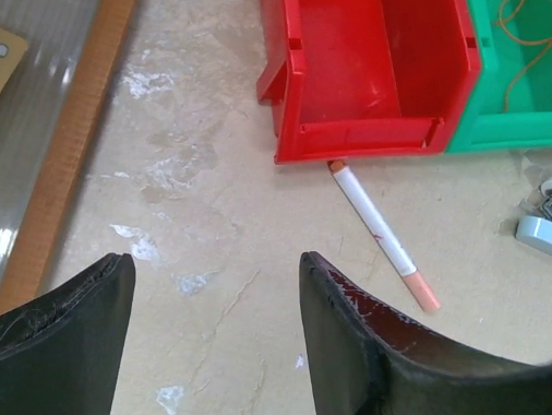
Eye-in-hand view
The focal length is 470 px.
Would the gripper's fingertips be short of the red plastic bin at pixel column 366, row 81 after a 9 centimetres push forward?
Yes

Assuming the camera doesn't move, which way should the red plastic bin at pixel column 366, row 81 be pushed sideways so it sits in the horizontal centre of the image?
left

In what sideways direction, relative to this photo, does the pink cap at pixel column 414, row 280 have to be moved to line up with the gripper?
left

